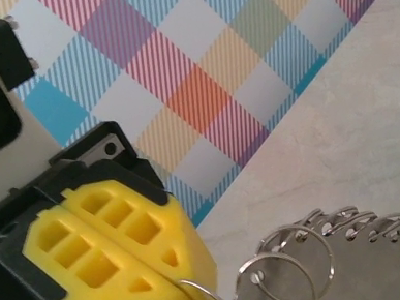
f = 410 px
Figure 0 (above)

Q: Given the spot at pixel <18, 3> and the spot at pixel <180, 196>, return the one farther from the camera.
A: The spot at pixel <180, 196>.
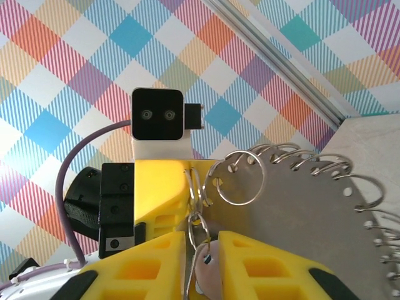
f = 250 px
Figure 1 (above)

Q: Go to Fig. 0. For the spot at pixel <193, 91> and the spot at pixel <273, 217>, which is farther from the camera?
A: The spot at pixel <193, 91>.
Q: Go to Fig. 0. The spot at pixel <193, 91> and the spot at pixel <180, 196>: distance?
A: 7.5in.
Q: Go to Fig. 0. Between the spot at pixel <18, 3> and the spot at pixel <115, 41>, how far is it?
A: 5.7in.
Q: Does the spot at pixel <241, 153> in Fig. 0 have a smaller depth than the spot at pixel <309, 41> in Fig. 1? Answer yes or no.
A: No.
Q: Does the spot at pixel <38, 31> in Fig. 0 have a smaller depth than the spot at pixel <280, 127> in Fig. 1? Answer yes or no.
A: Yes.
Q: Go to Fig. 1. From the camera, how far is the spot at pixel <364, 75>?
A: 23.6in.
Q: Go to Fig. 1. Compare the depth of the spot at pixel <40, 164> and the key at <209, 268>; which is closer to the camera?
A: The key at <209, 268>.
